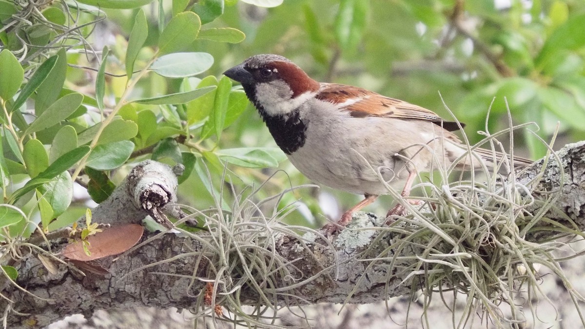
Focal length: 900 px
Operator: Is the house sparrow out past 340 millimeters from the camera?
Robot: yes
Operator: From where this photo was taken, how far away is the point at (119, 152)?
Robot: 357 millimeters
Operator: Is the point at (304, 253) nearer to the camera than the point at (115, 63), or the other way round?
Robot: the point at (304, 253)
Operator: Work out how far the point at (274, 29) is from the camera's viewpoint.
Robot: 573 millimeters
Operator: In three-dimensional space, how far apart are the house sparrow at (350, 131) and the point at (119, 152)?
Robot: 139 millimeters
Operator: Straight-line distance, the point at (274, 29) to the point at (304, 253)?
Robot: 243 millimeters
